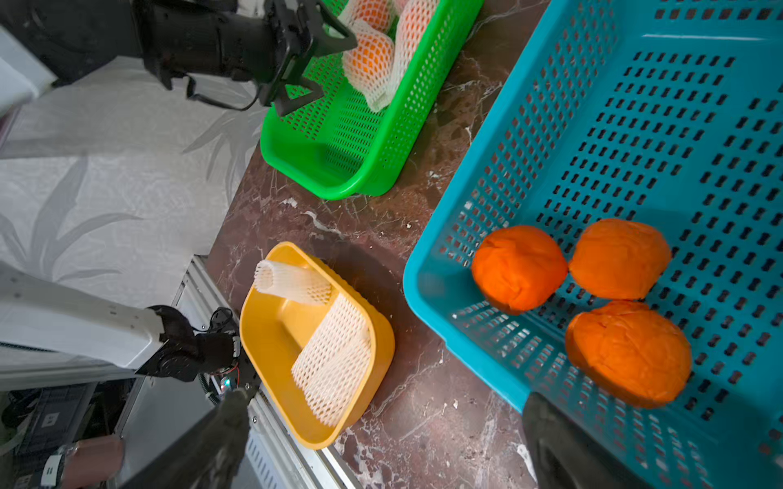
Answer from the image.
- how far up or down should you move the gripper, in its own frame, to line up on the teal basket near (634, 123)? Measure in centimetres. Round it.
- Shift 7 centimetres up.
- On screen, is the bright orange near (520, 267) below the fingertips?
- No.
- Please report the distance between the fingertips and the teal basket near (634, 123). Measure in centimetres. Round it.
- About 33 centimetres straight-line.
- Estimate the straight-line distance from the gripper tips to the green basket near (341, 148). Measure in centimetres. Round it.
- The gap is 44 centimetres.
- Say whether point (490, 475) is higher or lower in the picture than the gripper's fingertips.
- In the picture, point (490, 475) appears lower than the gripper's fingertips.
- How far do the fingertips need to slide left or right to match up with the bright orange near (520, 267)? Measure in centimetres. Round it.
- Should be 11 centimetres right.
